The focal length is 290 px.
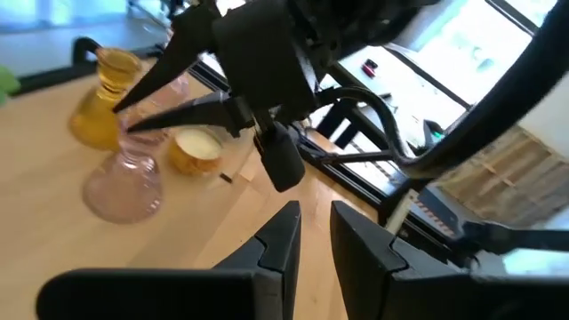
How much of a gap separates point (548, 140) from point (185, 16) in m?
3.855

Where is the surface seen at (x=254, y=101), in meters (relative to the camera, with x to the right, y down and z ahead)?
(-0.017, -0.031, 0.148)

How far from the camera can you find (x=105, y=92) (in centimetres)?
28.2

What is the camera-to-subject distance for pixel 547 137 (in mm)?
2892

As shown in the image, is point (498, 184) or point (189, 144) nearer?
point (189, 144)

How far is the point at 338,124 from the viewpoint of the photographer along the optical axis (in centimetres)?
112.1

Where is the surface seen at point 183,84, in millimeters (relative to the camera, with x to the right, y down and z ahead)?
(-146, -110, 406)

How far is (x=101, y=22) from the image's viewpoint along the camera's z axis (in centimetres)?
222.4

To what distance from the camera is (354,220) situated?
85 mm

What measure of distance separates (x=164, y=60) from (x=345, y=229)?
161mm

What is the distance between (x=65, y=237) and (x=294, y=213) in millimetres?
230

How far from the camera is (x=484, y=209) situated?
3448 mm

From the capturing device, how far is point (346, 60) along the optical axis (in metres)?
1.134

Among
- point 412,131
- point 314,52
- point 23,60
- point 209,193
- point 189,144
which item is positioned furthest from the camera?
point 23,60

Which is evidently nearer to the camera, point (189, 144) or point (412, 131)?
point (189, 144)

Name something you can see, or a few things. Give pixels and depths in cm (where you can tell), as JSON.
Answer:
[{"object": "amber", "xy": [105, 110], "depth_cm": 28.8}, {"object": "pinkish", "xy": [125, 186]}, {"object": "low round holder", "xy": [197, 151], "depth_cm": 32.4}]

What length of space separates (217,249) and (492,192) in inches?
151.18

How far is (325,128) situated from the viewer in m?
1.155
